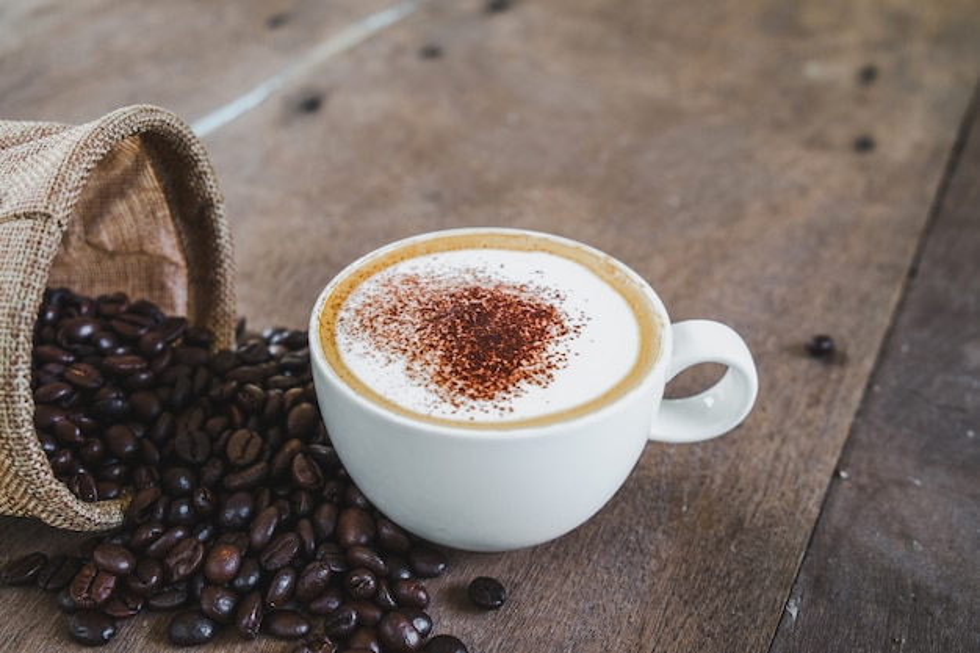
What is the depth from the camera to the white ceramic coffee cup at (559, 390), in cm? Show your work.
Edges: (314, 387), (757, 387)
True size across the line of sight: about 11.2 cm
Apparent size = 757 - 314 = 443 px
Focal length: about 1350 px
Distance from the camera = focal length * true size / apparent size = 1350 * 11.2 / 443 = 34.1 cm
